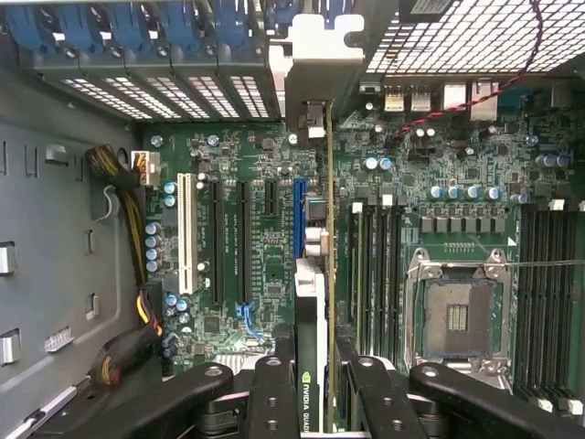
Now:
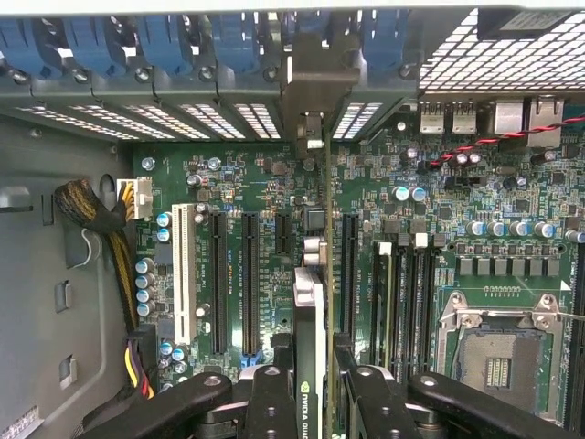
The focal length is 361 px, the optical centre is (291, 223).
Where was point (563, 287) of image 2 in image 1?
[510, 243]
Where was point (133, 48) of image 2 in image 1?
[156, 32]
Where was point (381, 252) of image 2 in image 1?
[354, 211]
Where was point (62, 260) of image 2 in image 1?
[88, 213]
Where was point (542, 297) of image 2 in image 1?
[492, 252]
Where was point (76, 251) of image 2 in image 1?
[98, 207]
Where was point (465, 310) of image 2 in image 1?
[428, 263]
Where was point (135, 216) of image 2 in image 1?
[146, 182]
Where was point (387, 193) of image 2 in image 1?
[359, 164]
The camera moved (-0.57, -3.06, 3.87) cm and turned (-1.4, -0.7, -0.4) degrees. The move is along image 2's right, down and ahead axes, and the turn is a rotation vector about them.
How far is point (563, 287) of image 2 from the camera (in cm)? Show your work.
In image 1: (510, 243)
Lens distortion: small
Corrected for the turn = (510, 243) rotated by (1.4, 0.7, 0.4) degrees = (516, 236)
Parallax in y = 236 − 287 = -51 px
Pixels from centre = 236 − 223 = 13 px
Depth = (focal length × move down − pixels from centre × move ahead) ÷ parallax = (361 × (-3.06) − 13 × 3.87) ÷ (-51) = (-1104.66 − 50.31) ÷ (-51) = -1154.97 ÷ (-51) = 22.6 cm
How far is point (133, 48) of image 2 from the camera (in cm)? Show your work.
In image 1: (156, 32)
Lens distortion: small
Corrected for the turn = (156, 32) rotated by (1.4, 0.7, 0.4) degrees = (161, 21)
Parallax in x = 161 − 133 = 28 px
Pixels from centre = 161 − 291 = -130 px
Depth = (focal length × move right − pixels from centre × move ahead) ÷ parallax = (361 × (-0.57) − (-130) × 3.87) ÷ 28 = (-205.77 − (-503.1)) ÷ 28 = 297.33 ÷ 28 = 10.6 cm
